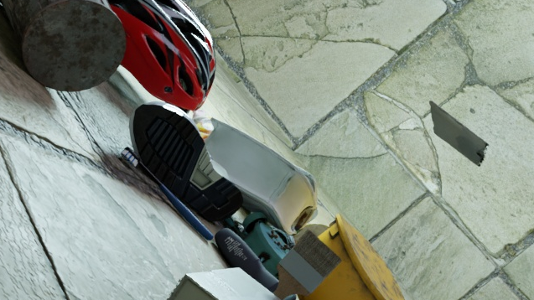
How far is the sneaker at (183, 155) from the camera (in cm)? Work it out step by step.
Edges: (141, 104), (222, 220)
True size parallel to the image plane ~ 19.7 cm
Apparent size = sqrt((222 - 141)**2 + (220 - 104)**2) = 141 px
Focal length ~ 770 px
Distance = focal length * true size / apparent size = 770 * 19.7 / 141 = 107.6 cm
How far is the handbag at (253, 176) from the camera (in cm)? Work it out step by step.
Edges: (204, 139), (316, 211)
True size parallel to the image plane ~ 21.2 cm
Apparent size = sqrt((316 - 204)**2 + (211 - 139)**2) = 133 px
Distance = focal length * true size / apparent size = 770 * 21.2 / 133 = 122.7 cm
